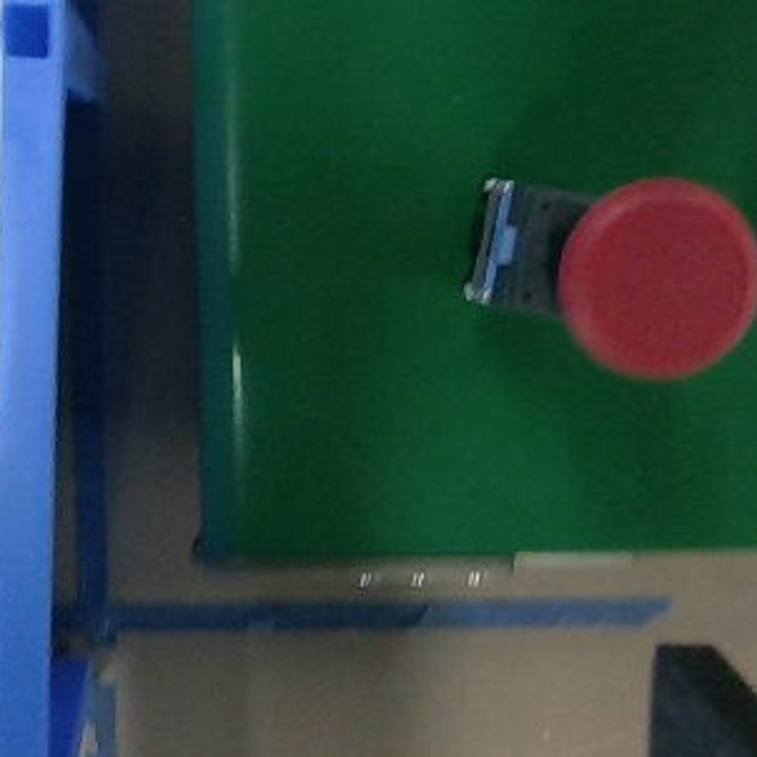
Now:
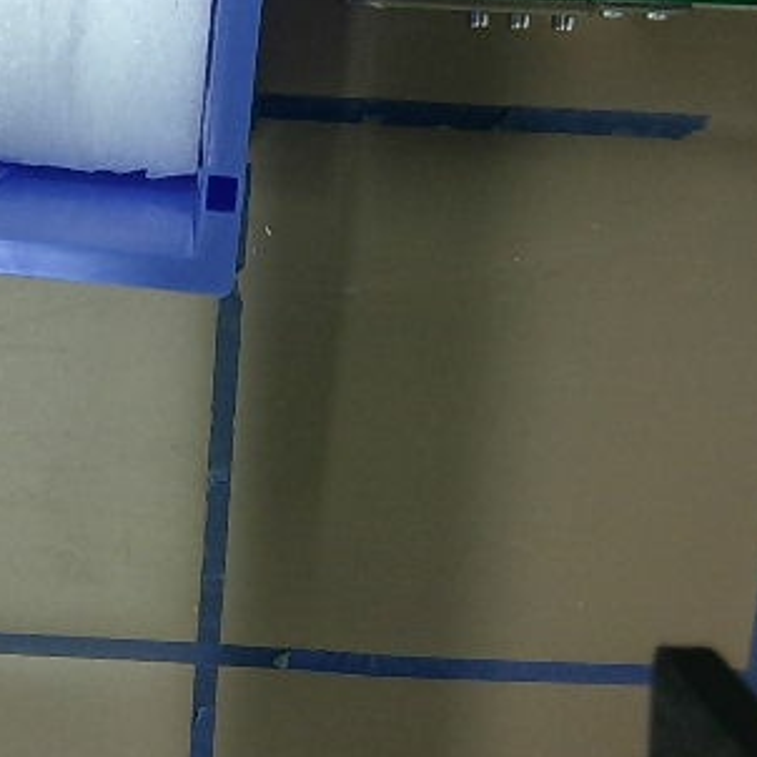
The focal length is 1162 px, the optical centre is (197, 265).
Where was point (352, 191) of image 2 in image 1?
[240, 713]
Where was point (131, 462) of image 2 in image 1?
out of view
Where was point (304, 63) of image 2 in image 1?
[168, 565]
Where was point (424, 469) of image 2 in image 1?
out of view
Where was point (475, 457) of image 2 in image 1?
out of view
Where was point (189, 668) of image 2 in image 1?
out of view
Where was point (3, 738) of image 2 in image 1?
out of view
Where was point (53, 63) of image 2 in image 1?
out of view
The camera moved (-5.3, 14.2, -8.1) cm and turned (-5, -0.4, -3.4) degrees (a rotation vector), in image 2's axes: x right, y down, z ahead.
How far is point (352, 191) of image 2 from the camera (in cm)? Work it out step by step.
Same point in image 1: (240, 713)
Lens distortion: small
Without the rotation = (240, 713) rotated by (5, 0.4, 3.4) degrees = (224, 602)
Shift in y = 602 − 191 = 411 px
Pixels from centre = 602 − 265 = 337 px
Depth = (focal length × move down − pixels from centre × move ahead) ÷ shift = (1162 × 14.2 − 337 × (-8.1)) ÷ 411 = (16500.4 − (-2729.7)) ÷ 411 = 19230.1 ÷ 411 = 46.8 cm
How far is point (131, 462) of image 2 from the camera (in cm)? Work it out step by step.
Same point in image 1: out of view, so can't triangulate
Depth by eye ≈ 49.0 cm
